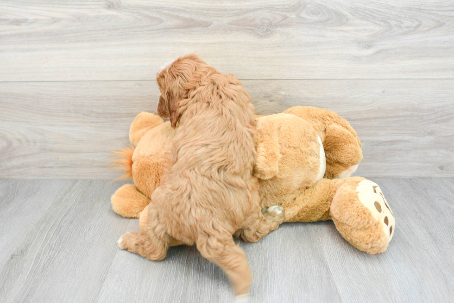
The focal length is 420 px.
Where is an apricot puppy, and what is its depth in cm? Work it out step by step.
Pixel: (205, 172)
Opposite edges: (196, 56), (237, 294)
Size in pixels = √((237 − 196)² + (294 − 56)²) = 242 px
Actual size ≈ 42.0 cm
Depth = focal length × actual size ÷ size in pixels = 420 × 42.0 ÷ 242 = 72.9 cm
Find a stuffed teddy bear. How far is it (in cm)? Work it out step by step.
Pixel: (280, 171)
Opposite edges: (118, 152), (380, 189)
Size in pixels = √((380 − 118)² + (189 − 152)²) = 265 px
Actual size ≈ 52.4 cm
Depth = focal length × actual size ÷ size in pixels = 420 × 52.4 ÷ 265 = 83.0 cm
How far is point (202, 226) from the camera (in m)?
0.681
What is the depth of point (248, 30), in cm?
89.6
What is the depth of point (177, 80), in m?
0.758
